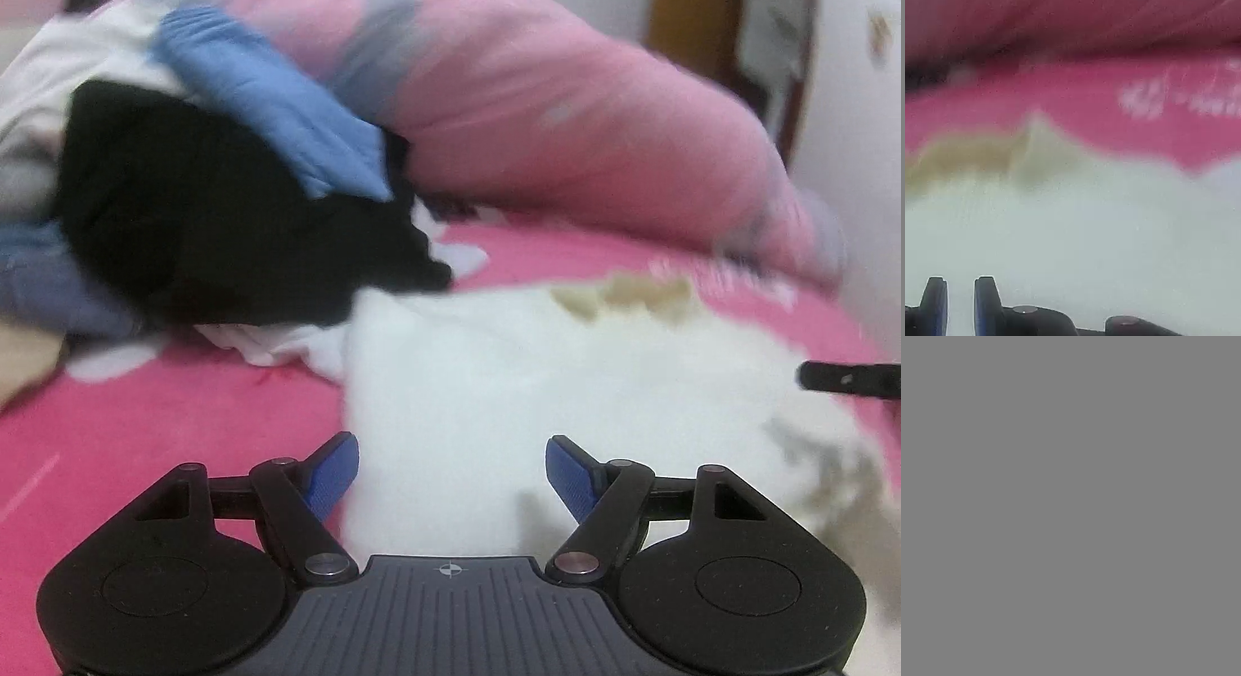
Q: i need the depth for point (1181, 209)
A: 22.9 cm.
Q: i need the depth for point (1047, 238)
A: 21.7 cm.
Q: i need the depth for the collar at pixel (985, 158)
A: 27.4 cm.
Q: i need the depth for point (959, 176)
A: 27.0 cm.
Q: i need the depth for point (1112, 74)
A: 41.0 cm.
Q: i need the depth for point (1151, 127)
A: 33.6 cm.
